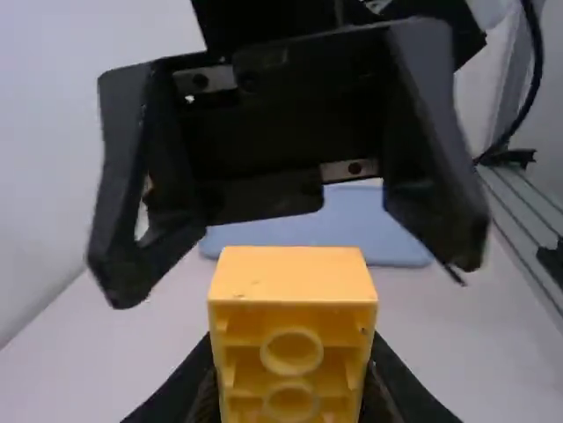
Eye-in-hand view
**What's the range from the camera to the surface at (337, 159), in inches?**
Its depth is about 5.5 in.

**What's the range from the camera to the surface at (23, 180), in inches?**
Its depth is about 18.5 in.

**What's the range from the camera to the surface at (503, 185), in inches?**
Its depth is about 26.5 in.

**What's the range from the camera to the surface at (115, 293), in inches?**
Its depth is about 2.7 in.

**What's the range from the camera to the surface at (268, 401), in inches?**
Its depth is about 2.9 in.

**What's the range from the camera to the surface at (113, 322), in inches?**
Its depth is about 17.9 in.

